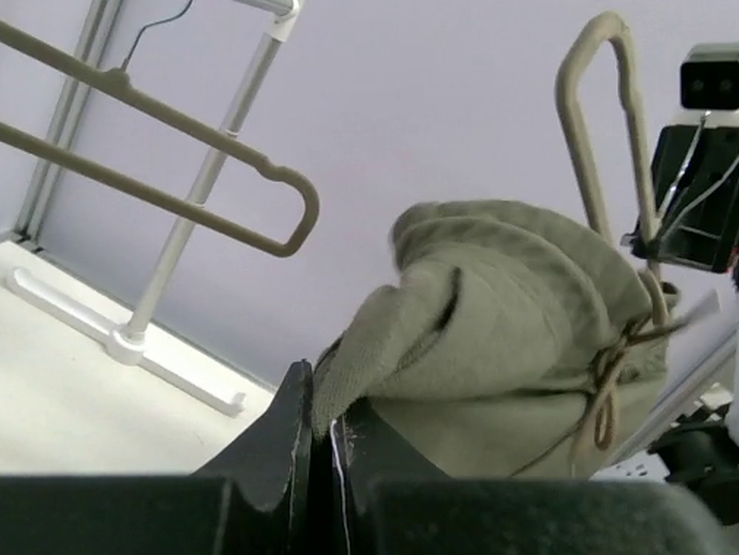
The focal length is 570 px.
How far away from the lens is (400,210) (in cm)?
85.4

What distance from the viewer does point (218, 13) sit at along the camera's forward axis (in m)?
0.78

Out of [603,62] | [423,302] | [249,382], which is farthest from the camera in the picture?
[249,382]

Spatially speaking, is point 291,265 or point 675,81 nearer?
point 675,81

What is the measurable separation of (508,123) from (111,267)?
2.182 feet

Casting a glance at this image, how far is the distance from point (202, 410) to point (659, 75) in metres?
0.74

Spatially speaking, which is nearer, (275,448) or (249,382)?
(275,448)

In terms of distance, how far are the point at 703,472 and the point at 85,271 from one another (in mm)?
920

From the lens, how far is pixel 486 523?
0.106 feet

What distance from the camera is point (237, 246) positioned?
0.90 meters

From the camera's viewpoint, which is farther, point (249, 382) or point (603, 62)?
point (249, 382)

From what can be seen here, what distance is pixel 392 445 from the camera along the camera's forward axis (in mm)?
90

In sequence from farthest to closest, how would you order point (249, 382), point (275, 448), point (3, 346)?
point (249, 382), point (3, 346), point (275, 448)

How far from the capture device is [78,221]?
91.2 cm

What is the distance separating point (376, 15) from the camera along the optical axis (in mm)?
766

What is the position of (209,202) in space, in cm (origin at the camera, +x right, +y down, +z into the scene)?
(-24.8, -11.6, 87.9)

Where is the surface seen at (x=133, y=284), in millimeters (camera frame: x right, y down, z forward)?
(-399, 12, 943)

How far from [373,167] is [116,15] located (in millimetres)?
421

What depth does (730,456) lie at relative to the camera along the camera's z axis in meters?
0.60

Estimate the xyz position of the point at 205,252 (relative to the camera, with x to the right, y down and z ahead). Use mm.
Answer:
(-265, -40, 909)

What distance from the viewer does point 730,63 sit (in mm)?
417

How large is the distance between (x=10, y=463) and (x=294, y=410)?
1.921 feet

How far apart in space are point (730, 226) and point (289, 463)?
0.44 m
